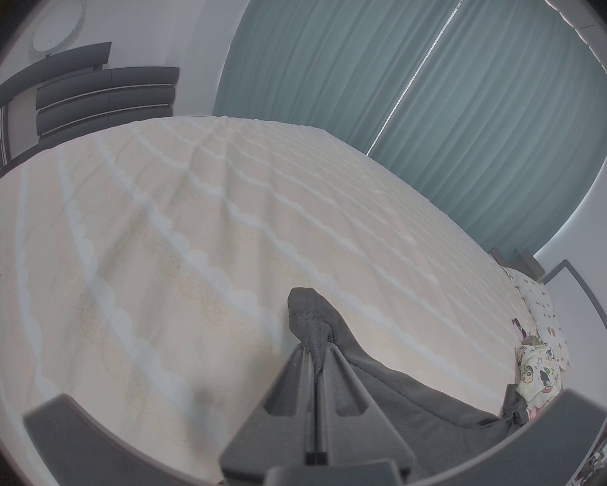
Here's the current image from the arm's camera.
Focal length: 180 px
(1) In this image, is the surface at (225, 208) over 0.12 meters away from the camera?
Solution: Yes
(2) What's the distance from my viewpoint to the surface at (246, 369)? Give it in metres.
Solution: 0.101
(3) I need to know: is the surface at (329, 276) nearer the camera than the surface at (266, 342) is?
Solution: No
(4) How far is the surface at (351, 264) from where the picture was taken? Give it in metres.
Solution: 0.215
